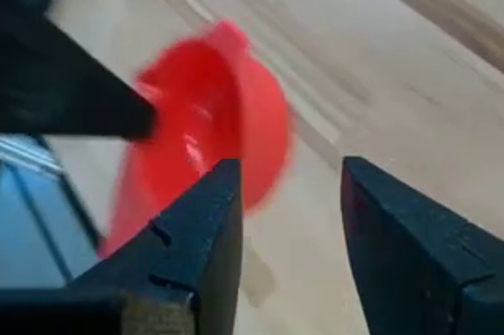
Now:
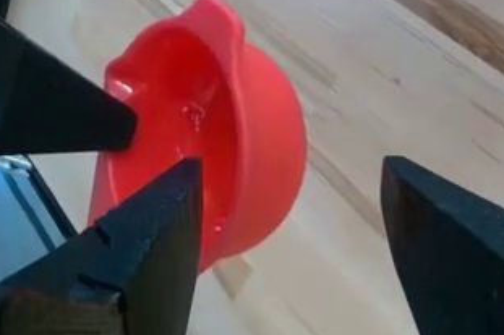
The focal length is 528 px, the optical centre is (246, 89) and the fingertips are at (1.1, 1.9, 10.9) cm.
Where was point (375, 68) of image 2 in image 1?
[409, 86]
